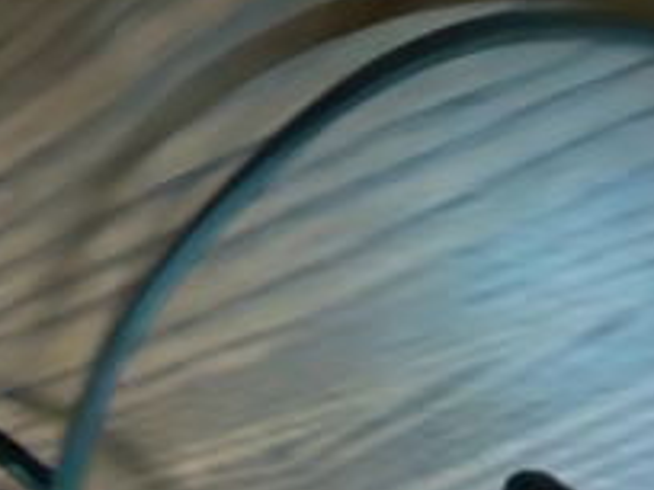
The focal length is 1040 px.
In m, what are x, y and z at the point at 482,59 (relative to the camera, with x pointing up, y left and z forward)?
(0.023, -0.019, 0.134)

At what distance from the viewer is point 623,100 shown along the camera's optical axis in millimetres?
137

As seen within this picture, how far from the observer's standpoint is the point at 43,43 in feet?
0.438

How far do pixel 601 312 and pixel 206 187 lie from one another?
0.058m

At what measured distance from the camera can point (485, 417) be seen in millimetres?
171

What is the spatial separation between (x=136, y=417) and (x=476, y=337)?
0.057m

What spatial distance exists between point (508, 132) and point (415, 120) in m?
0.012

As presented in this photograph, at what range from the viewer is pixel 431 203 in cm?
14.7

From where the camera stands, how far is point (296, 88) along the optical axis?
13.7 centimetres

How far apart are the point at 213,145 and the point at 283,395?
47 millimetres

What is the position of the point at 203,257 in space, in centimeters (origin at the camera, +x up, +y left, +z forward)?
(-0.2, 1.9, 15.4)

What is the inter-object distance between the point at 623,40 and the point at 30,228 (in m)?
0.085

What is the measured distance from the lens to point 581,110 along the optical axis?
138 millimetres

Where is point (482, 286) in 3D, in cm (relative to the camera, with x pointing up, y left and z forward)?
(-0.5, -2.1, 15.5)

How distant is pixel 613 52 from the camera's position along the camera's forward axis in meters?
0.133

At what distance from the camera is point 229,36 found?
133mm

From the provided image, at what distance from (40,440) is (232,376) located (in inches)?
1.54

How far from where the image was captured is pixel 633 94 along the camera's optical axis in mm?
137
